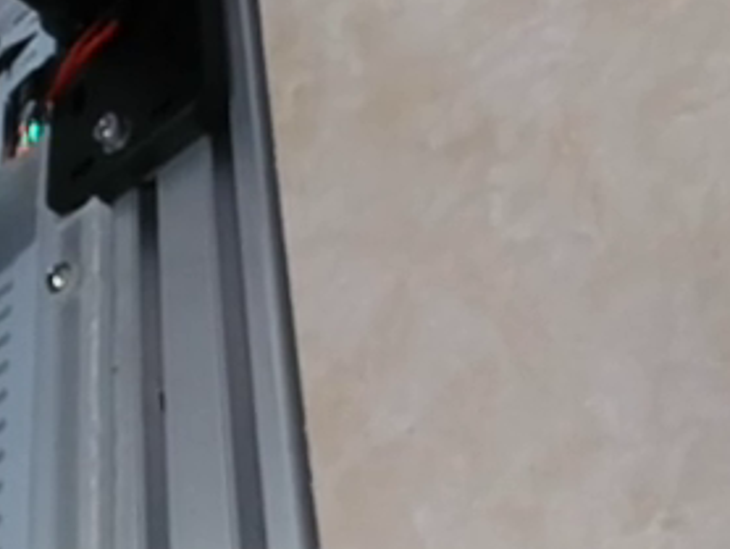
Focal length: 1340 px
Question: So how far away from us is pixel (x=122, y=492) in this picture? (in m) A rough figure will do.
Answer: 0.33 m

Question: What is the depth value of pixel (x=169, y=529)? (in m) A rough figure will do.
Answer: 0.31 m

Question: From where this photo was taken, how far away is pixel (x=542, y=447)? (in m) A rough figure will do.
Answer: 0.25 m

